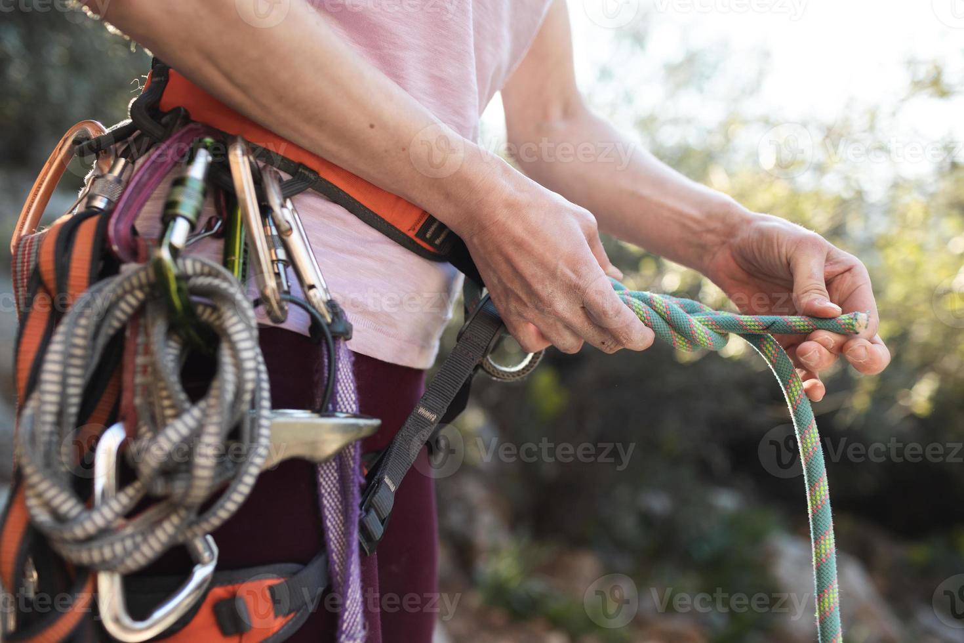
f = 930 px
The camera depth at the green carabiner located at column 178, row 238 is 62 cm.
The camera sees the white rope coil at a depth of 59 cm.
The silver carabiner located at column 254, row 230 lies at a distance from the white rope coil located at column 162, row 422 of about 16 cm.
The direct distance between the black plastic buckle located at column 375, row 514 and the surface at column 160, row 353 works out to 23 cm.
From where the picture was taken, the silver carabiner located at column 254, row 230 is about 68 cm away.
Comparing the surface at column 160, row 353 with the surface at column 178, row 91, the nearer to the camera is the surface at column 160, row 353.
The depth of the black plastic buckle located at column 375, row 514 is 72 cm.
